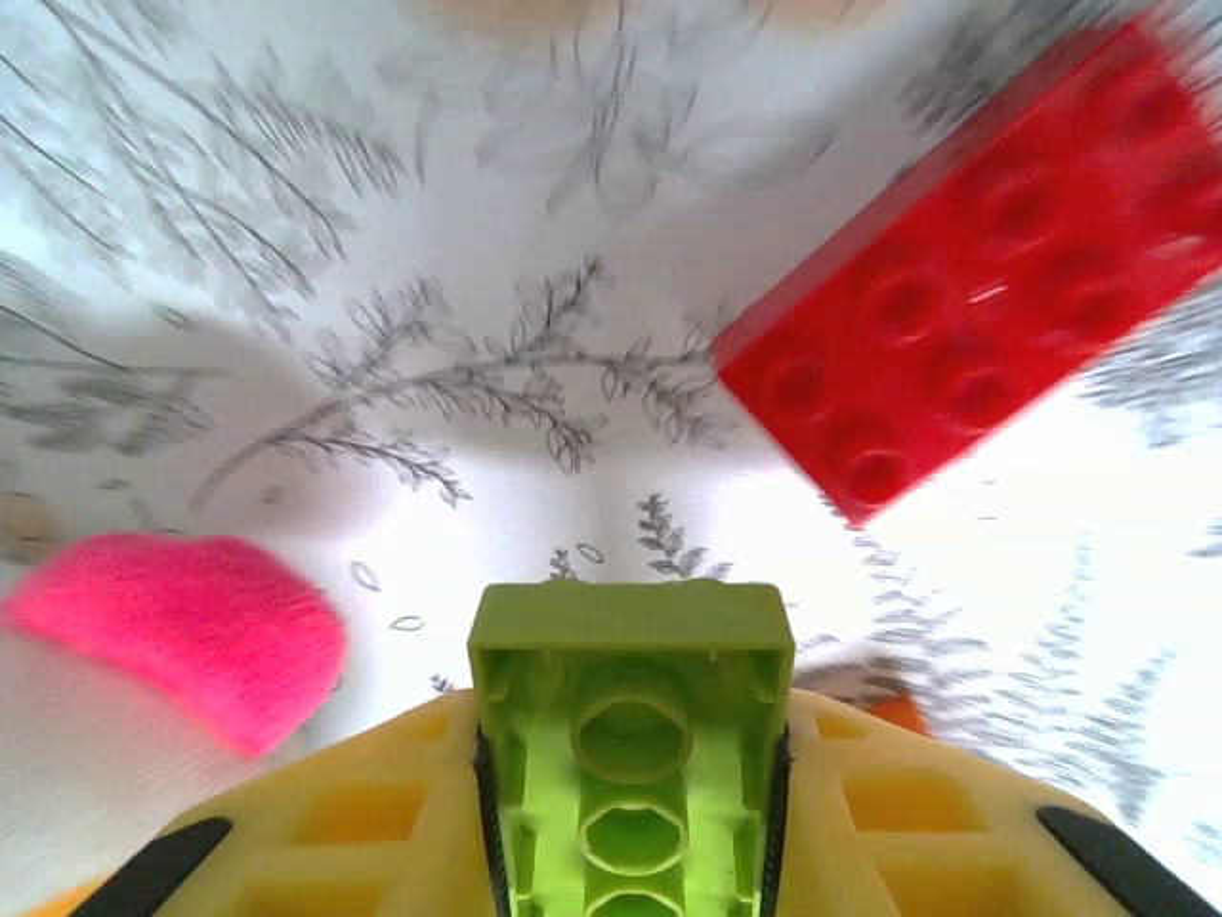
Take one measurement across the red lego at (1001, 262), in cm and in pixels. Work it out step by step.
Physical size ≈ 3.5 cm
Edges: (917, 162), (1087, 363)
Size in the image = √((1087 - 917)² + (363 - 162)²) = 263 px
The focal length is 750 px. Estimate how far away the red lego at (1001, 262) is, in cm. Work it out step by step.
Depth = focal length × physical size / size in the image = 750 × 3.5 / 263 = 10.0 cm
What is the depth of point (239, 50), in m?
0.106
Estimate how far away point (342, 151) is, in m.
0.110
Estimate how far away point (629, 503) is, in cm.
12.8
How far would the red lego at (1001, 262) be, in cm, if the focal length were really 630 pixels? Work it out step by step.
Depth = focal length × physical size / size in the image = 630 × 3.5 / 263 = 8.4 cm
